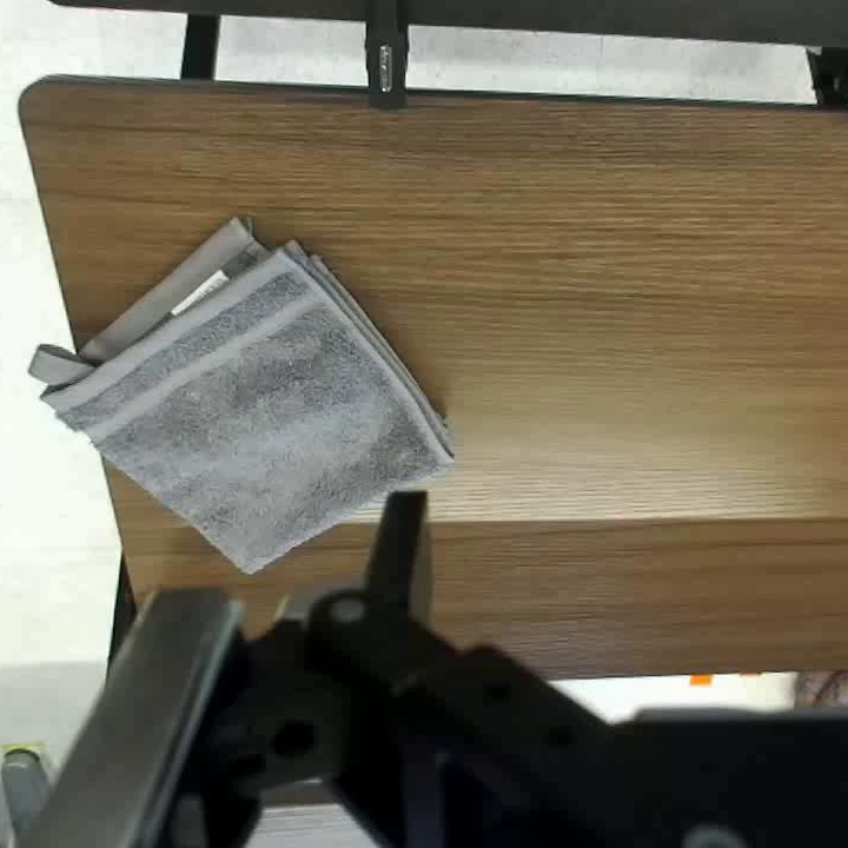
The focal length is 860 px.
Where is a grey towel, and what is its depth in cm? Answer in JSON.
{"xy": [272, 412], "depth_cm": 50.8}
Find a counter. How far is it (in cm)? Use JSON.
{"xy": [709, 305], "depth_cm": 51.1}
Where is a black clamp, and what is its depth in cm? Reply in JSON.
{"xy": [386, 53], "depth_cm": 40.3}
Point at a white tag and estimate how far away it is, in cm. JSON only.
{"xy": [201, 292], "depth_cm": 47.9}
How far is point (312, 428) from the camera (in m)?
0.51
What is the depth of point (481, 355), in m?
0.52
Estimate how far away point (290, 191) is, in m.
0.45
